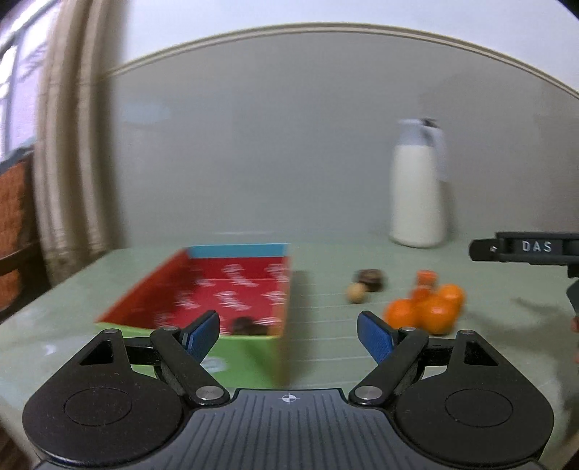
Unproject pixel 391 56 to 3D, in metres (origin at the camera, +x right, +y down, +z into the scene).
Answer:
(0.260, -0.489, 0.516)

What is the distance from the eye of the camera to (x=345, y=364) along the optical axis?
22.8 cm

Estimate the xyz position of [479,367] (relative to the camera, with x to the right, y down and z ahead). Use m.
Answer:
(0.058, 0.036, 0.062)

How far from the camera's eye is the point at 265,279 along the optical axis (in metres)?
0.42

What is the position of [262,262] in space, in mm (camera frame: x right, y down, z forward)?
(-40, 19, 414)

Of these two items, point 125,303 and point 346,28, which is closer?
point 125,303

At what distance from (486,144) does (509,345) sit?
0.61 metres

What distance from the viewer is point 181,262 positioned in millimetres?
393

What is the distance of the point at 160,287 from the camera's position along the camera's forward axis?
324 mm

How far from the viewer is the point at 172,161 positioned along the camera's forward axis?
2.073 ft

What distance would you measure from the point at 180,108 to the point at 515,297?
80.9 cm

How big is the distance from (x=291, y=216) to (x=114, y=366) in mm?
601

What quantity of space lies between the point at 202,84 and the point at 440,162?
0.58 metres

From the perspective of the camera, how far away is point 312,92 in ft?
1.85

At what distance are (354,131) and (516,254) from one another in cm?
53.0

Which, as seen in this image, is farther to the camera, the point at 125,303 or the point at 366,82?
the point at 366,82

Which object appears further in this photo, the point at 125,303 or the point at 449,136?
the point at 449,136

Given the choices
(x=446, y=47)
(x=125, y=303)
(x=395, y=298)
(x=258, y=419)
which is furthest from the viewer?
(x=446, y=47)

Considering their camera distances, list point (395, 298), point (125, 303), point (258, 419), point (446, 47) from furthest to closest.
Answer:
point (446, 47), point (395, 298), point (125, 303), point (258, 419)

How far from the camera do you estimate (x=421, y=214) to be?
1.626ft

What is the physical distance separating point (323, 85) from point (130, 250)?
64.3cm

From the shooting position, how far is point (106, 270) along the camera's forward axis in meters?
0.48

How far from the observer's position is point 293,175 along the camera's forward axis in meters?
0.62
